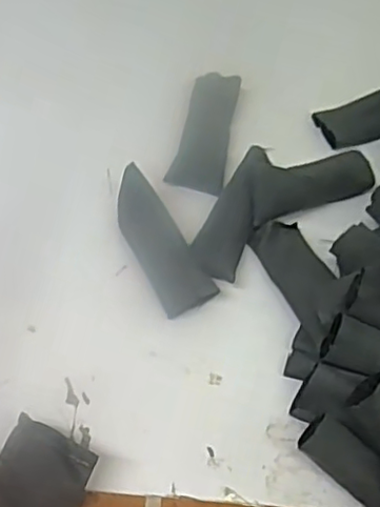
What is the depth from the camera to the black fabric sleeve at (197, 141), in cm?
50.4
